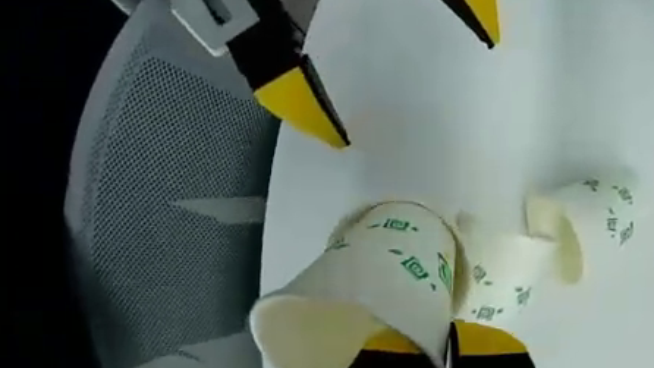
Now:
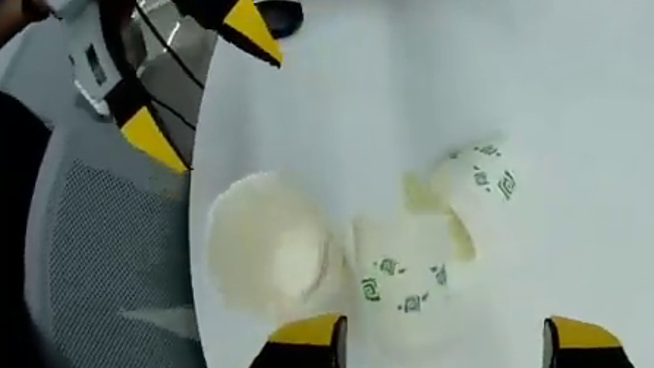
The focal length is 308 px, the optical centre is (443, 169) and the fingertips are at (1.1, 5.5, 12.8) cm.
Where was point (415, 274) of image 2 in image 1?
[499, 289]
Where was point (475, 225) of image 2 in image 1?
[587, 259]
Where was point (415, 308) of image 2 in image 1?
[487, 317]
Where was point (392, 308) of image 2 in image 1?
[467, 311]
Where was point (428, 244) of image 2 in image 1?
[524, 265]
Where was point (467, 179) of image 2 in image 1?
[598, 219]
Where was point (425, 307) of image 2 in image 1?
[497, 318]
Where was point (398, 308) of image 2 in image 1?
[472, 312]
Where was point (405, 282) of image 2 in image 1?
[487, 293]
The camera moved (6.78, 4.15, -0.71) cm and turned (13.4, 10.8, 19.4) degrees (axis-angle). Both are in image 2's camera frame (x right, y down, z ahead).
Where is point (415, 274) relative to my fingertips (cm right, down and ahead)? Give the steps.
Same point in image 1: (499, 289)
Lens distortion: too large to triangulate
Estimated depth ≈ 17.7 cm
Right of the camera ≈ -1.7 cm
Down from the camera ≈ 6.4 cm
Offset = (right, down, depth) - fingertips = (-1.7, 6.4, 17.7) - (1.1, 5.5, 12.8) = (-2.8, 0.9, 4.9) cm
Would the fingertips close on that exact spot? no
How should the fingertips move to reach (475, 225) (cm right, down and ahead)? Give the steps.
Same point in image 1: (587, 259)
Lens distortion: too large to triangulate
Estimated depth ≈ 19.4 cm
Right of the camera = (x - centre x) * depth / focal length = (475 - 443) * 19.4 / 308 = 2.0 cm
Down from the camera = (y - centre y) * depth / focal length = (225 - 169) * 19.4 / 308 = 3.5 cm
Offset = (right, down, depth) - fingertips = (2.0, 3.5, 19.4) - (1.1, 5.5, 12.8) = (0.9, -2.0, 6.6) cm
Would the fingertips close on that exact spot? no
